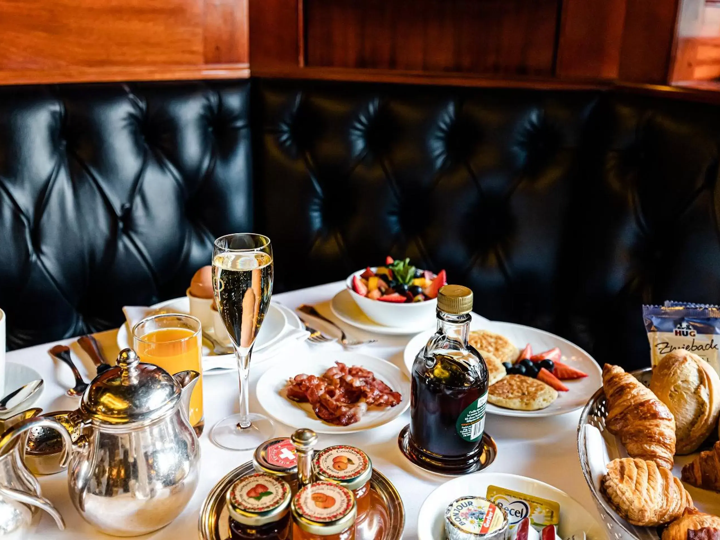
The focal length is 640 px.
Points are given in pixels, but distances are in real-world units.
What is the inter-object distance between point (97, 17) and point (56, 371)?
0.93 metres

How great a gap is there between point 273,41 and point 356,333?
0.92 meters

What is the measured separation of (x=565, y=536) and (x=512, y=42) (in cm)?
118

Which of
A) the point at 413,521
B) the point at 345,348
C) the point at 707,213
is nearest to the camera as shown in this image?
the point at 413,521

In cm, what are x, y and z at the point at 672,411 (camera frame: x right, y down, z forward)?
(35, 16, 72)

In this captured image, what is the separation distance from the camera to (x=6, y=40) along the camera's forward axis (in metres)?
1.36

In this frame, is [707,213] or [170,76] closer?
[707,213]

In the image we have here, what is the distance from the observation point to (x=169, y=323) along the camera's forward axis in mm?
777

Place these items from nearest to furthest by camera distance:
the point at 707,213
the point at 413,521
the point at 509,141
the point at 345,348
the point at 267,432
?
the point at 413,521, the point at 267,432, the point at 345,348, the point at 707,213, the point at 509,141

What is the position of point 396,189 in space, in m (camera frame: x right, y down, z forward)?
(0.09, -0.19, 1.54)

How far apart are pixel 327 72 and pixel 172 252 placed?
58 centimetres

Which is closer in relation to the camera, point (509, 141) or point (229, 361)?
point (229, 361)

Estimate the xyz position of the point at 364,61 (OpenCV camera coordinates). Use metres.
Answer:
(0.01, -0.53, 1.62)

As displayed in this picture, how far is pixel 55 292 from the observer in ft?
4.75

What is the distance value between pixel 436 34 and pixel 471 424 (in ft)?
3.71

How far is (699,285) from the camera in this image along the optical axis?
1.22 metres

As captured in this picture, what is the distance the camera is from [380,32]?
62.0 inches

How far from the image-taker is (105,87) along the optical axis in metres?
1.43

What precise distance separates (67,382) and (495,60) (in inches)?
45.6

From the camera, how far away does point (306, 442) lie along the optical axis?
561 mm

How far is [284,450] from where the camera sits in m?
0.62

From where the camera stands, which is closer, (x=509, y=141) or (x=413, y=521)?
(x=413, y=521)

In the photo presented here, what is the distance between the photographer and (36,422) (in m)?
0.53
